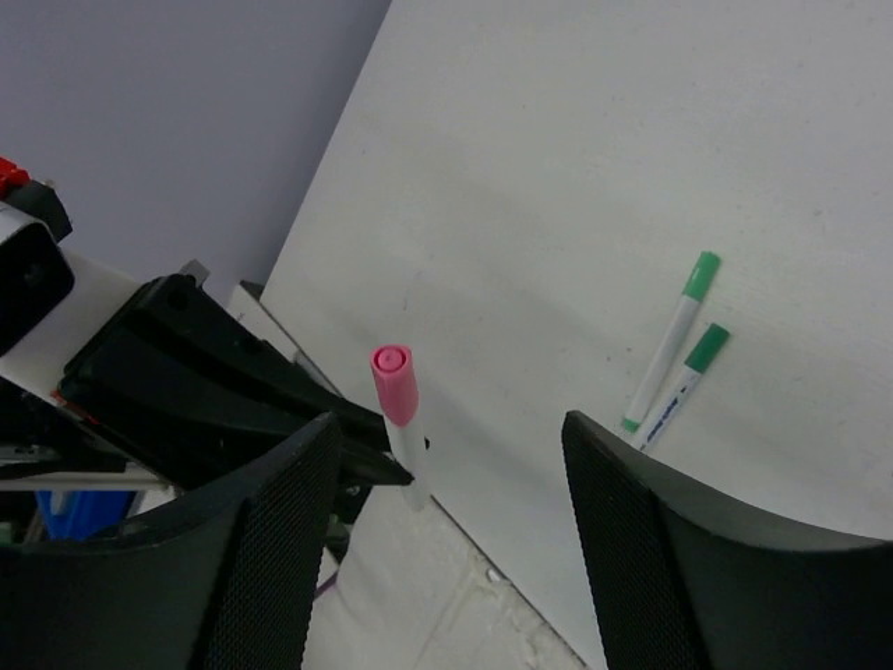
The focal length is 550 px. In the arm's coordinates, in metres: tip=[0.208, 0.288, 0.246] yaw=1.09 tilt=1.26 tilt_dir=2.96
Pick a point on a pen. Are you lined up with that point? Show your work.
Pen: pixel (401, 406)
Going straight down, the gripper lands at: (729, 455)
Offset right in the image ≈ -0.026 m
Offset up in the image ≈ 0.004 m
Image right, in the arm's axes = (cos(yaw), sin(yaw)) = (cos(1.09), sin(1.09)) = (0.462, 0.887)
Image up, in the arm's axes = (-sin(yaw), cos(yaw)) = (-0.887, 0.462)
Move = offset right × image right + offset up × image up = -0.026 × (0.462, 0.887) + 0.004 × (-0.887, 0.462) = (-0.016, -0.021) m
Goal = tip + move = (0.208, 0.288) + (-0.016, -0.021) = (0.192, 0.267) m
Length of the move = √((-0.016)² + (-0.021)²) = 0.026 m
Lined up (within 0.02 m)? 0.026 ≥ 0.02, so no
